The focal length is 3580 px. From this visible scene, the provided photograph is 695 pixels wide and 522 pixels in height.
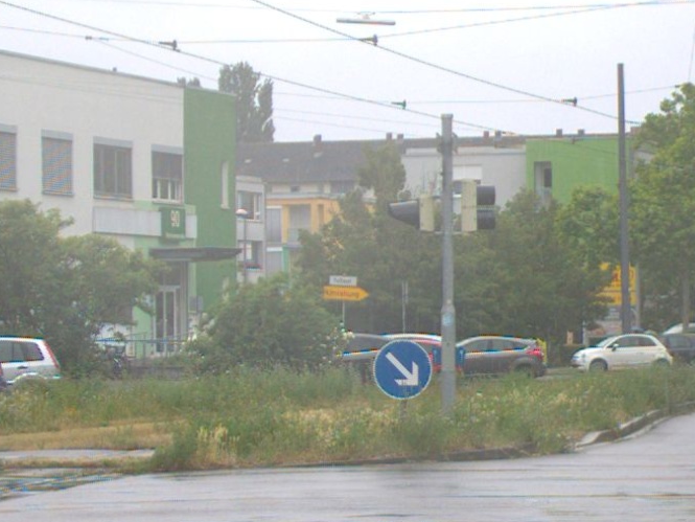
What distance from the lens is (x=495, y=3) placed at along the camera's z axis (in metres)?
35.9

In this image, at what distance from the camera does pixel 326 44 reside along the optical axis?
36.2 m

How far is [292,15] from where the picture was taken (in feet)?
118

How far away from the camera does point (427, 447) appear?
35274 millimetres

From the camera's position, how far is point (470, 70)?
36.2m
